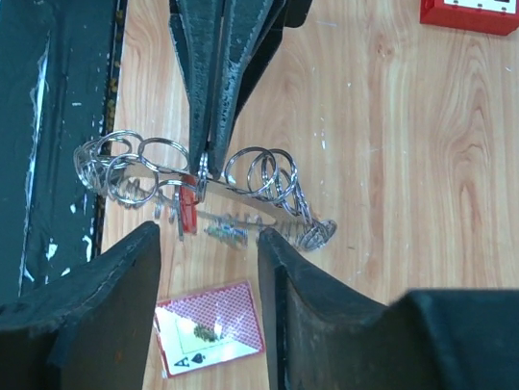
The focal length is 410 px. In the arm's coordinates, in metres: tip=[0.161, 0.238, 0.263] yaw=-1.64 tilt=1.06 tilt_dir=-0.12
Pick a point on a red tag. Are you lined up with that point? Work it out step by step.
Red tag: at (187, 195)
Spot straight below the gripper: (200, 249)
Offset right in the image ≈ -0.008 m
Offset up in the image ≈ 0.014 m
Image right, in the arm's axes = (cos(yaw), sin(yaw)) = (cos(-1.64), sin(-1.64)) = (-0.069, -0.998)
Image up, in the arm's axes = (-sin(yaw), cos(yaw)) = (0.998, -0.069)
Move = offset right × image right + offset up × image up = -0.008 × (-0.069, -0.998) + 0.014 × (0.998, -0.069) = (0.015, 0.007) m
New position = tip + move = (0.161, 0.238) + (0.015, 0.007) = (0.176, 0.245) m
Length of the move = √(0.015² + 0.007²) = 0.017 m
Lined up (within 0.02 m)? 0.017 < 0.02, so yes
